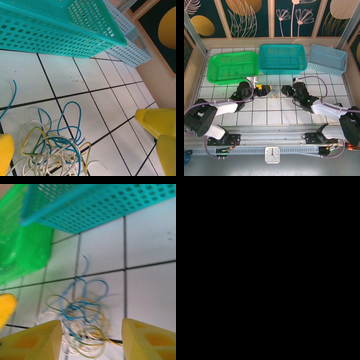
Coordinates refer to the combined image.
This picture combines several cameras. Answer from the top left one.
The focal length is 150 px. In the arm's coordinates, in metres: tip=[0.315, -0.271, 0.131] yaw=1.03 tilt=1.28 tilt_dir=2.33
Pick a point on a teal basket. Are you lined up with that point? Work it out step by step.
Teal basket: pixel (39, 25)
Going straight down, the gripper lands at: (13, 172)
Offset right in the picture ≈ -0.048 m, after correcting for the viewing angle (in raw pixels, the point is right of the landing spot)
Offset up in the picture ≈ 0.153 m
Picture right, in the arm's axes = (cos(yaw), sin(yaw)) = (cos(1.03), sin(1.03)) = (0.515, 0.857)
Picture up, in the arm's axes = (-sin(yaw), cos(yaw)) = (-0.857, 0.515)
Move = offset right × picture right + offset up × picture up = -0.048 × (0.515, 0.857) + 0.153 × (-0.857, 0.515) = (-0.156, 0.038) m
New position = tip + move = (0.315, -0.271) + (-0.156, 0.038) = (0.159, -0.233) m
Length of the move = √((-0.156)² + 0.038²) = 0.161 m
Lined up (within 0.02 m)? 0.161 ≥ 0.02, so no
